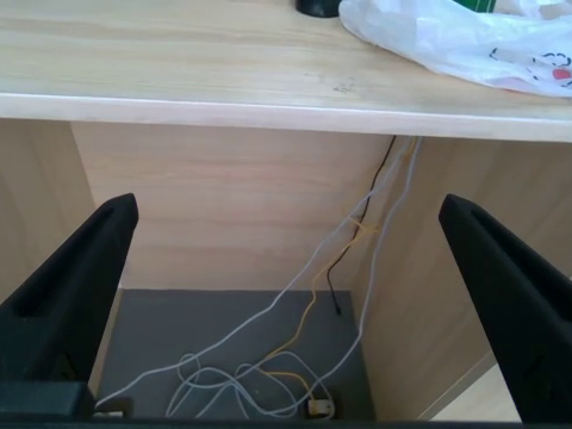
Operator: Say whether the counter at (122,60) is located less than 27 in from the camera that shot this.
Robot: yes
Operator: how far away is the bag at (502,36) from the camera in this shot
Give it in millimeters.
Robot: 293 mm from the camera.
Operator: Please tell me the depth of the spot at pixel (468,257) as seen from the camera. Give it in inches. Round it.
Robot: Roughly 5 in from the viewpoint.
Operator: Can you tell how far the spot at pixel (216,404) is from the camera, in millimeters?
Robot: About 1004 mm.
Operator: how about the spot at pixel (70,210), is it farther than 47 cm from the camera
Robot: yes
